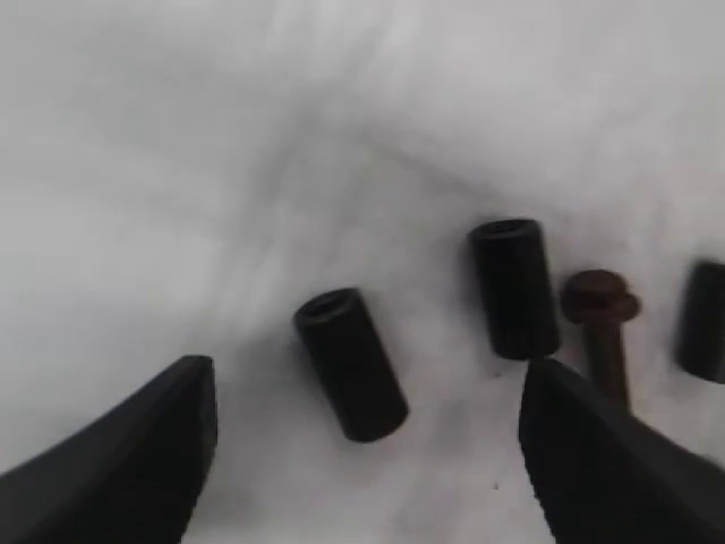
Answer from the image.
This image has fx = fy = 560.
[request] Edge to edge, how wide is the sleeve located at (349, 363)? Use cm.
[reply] About 1.8 centimeters, judging by the image.
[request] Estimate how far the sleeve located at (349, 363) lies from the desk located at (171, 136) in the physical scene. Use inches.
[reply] I get 2.6 inches.
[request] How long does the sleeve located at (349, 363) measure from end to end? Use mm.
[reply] Around 37 millimeters, longest side.
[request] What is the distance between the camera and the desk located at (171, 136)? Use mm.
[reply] It's roughly 127 millimeters from the lens.
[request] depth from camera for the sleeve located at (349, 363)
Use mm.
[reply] Its depth is about 129 millimeters.
